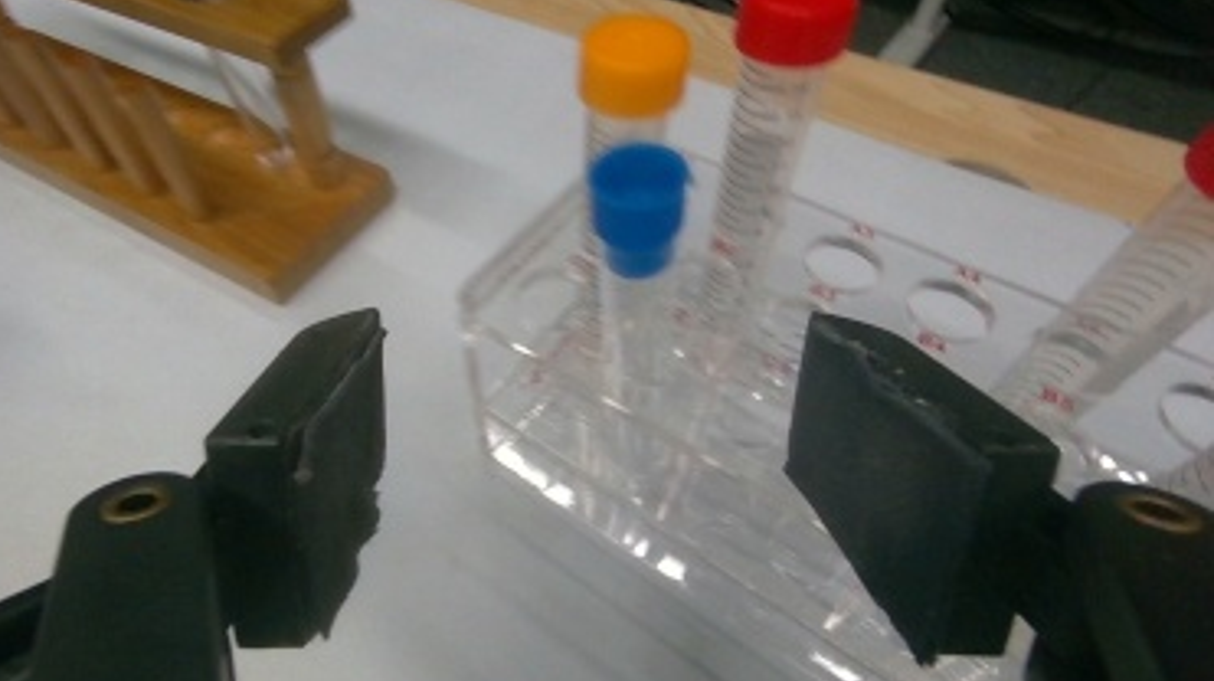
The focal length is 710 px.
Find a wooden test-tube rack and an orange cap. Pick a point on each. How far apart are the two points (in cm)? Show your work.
Wooden test-tube rack: pixel (165, 158), depth ~ 24.0 cm
Orange cap: pixel (633, 70), depth ~ 12.8 cm
Gap across the image ~ 14.1 cm
Depth gap = 24.0 - 12.8 = 11.2 cm
Total distance = sqrt(gap across the image**2 + depth gap**2) = sqrt(14.1**2 + 11.2**2) = 18.0 cm
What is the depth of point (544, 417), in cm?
21.8
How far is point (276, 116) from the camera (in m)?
0.28
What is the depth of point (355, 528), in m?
0.08
